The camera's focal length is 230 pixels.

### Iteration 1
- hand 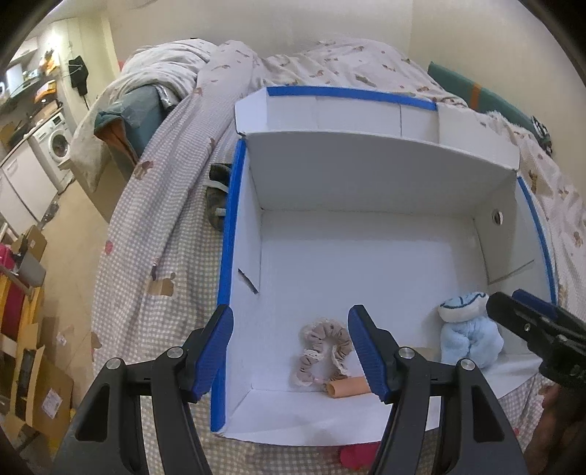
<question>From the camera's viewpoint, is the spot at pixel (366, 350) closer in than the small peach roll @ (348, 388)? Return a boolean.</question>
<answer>true</answer>
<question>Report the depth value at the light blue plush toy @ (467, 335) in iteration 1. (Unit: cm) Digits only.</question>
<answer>18.0</answer>
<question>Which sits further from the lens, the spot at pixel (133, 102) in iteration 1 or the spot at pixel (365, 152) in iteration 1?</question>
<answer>spot at pixel (133, 102) in iteration 1</answer>

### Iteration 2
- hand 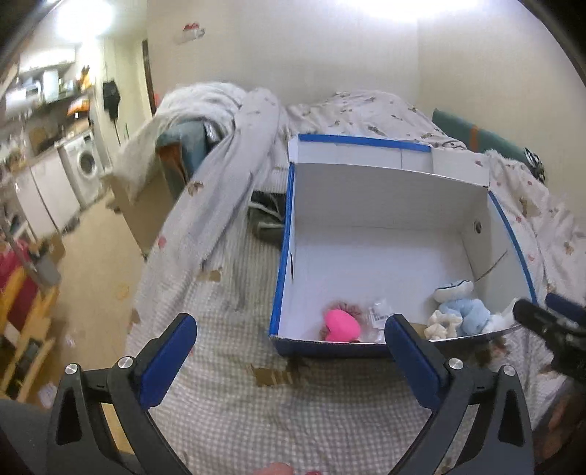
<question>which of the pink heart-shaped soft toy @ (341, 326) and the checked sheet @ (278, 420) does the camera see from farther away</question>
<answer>pink heart-shaped soft toy</answer>
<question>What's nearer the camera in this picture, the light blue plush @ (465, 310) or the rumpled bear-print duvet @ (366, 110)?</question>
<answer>light blue plush</answer>
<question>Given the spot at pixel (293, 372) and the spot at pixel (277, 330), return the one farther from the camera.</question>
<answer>spot at pixel (293, 372)</answer>
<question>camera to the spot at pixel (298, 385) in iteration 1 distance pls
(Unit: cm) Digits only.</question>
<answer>20.4</answer>
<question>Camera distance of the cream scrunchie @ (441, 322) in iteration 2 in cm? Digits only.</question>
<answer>23.8</answer>
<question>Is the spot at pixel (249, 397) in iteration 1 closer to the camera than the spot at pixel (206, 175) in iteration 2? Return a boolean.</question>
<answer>true</answer>
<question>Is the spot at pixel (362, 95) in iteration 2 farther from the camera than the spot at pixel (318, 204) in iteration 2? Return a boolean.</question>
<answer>true</answer>
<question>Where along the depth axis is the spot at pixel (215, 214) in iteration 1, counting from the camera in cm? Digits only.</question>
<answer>31.0</answer>
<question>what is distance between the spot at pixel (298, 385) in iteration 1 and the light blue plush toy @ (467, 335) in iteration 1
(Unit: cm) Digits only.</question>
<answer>19.6</answer>
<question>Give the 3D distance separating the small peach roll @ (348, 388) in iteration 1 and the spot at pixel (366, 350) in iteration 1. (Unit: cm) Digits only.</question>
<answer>13.5</answer>
